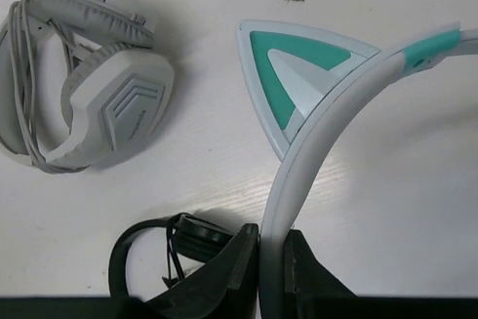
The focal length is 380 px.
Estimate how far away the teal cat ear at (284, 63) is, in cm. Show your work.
Physical size ≈ 4.0 cm
Endpoints: (240, 24), (322, 97)
Apparent size = √((322 - 240)² + (97 - 24)²) = 110 px
Distance from the camera = focal length · physical size / apparent size = 380 · 4.0 / 110 = 13.8 cm
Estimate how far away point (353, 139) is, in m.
0.385
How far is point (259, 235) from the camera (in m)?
0.136
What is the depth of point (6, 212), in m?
0.462
